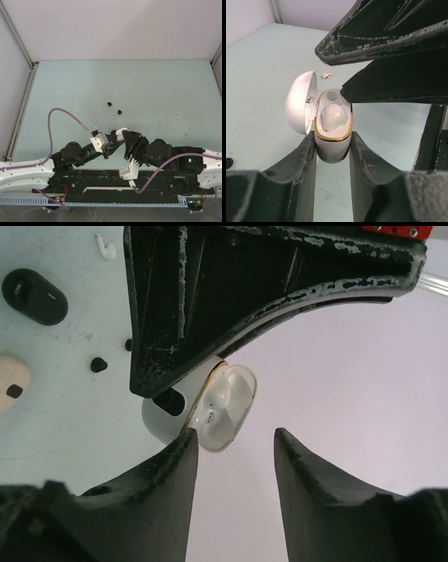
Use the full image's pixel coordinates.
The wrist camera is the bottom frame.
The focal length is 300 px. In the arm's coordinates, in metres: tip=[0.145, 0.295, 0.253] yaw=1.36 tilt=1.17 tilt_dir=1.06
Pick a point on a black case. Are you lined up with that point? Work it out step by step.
Black case: at (34, 296)
Where the gripper would land if it went straight down: (210, 420)
Error right in the image ≈ 0.061 m, after correcting for the viewing angle (in raw pixels, the point is left of the landing spot)
Error up in the image ≈ -0.065 m, after correcting for the viewing angle (in raw pixels, the point is above the landing spot)
Image right, in the arm's axes = (cos(yaw), sin(yaw)) = (cos(1.36), sin(1.36)) = (0.209, 0.978)
Image up, in the arm's axes = (-sin(yaw), cos(yaw)) = (-0.978, 0.209)
Move = error right × image right + error up × image up = 0.061 × (0.209, 0.978) + (-0.065) × (-0.978, 0.209) = (0.076, 0.046) m
Goal = tip + move = (0.145, 0.295) + (0.076, 0.046) = (0.221, 0.341) m
Length of the move = √(0.076² + 0.046²) = 0.089 m
Lined up (within 0.02 m)? 0.089 ≥ 0.02, so no
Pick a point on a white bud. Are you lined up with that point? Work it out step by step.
White bud: at (102, 247)
Where the gripper would land if it went straight down: (210, 420)
Error right in the image ≈ 0.172 m, after correcting for the viewing angle (in raw pixels, the point is left of the landing spot)
Error up in the image ≈ -0.107 m, after correcting for the viewing angle (in raw pixels, the point is above the landing spot)
Image right, in the arm's axes = (cos(yaw), sin(yaw)) = (cos(1.36), sin(1.36)) = (0.209, 0.978)
Image up, in the arm's axes = (-sin(yaw), cos(yaw)) = (-0.978, 0.209)
Move = error right × image right + error up × image up = 0.172 × (0.209, 0.978) + (-0.107) × (-0.978, 0.209) = (0.141, 0.146) m
Goal = tip + move = (0.145, 0.295) + (0.141, 0.146) = (0.286, 0.441) m
Length of the move = √(0.141² + 0.146²) = 0.203 m
Lined up (within 0.02 m)? 0.203 ≥ 0.02, so no
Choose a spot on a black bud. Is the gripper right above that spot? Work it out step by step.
Black bud: at (99, 364)
Where the gripper would land if it went straight down: (210, 420)
Error right in the image ≈ 0.070 m, after correcting for the viewing angle (in raw pixels, the point is left of the landing spot)
Error up in the image ≈ -0.219 m, after correcting for the viewing angle (in raw pixels, the point is above the landing spot)
Image right, in the arm's axes = (cos(yaw), sin(yaw)) = (cos(1.36), sin(1.36)) = (0.209, 0.978)
Image up, in the arm's axes = (-sin(yaw), cos(yaw)) = (-0.978, 0.209)
Move = error right × image right + error up × image up = 0.070 × (0.209, 0.978) + (-0.219) × (-0.978, 0.209) = (0.229, 0.023) m
Goal = tip + move = (0.145, 0.295) + (0.229, 0.023) = (0.374, 0.318) m
Length of the move = √(0.229² + 0.023²) = 0.230 m
Lined up (within 0.02 m)? 0.230 ≥ 0.02, so no
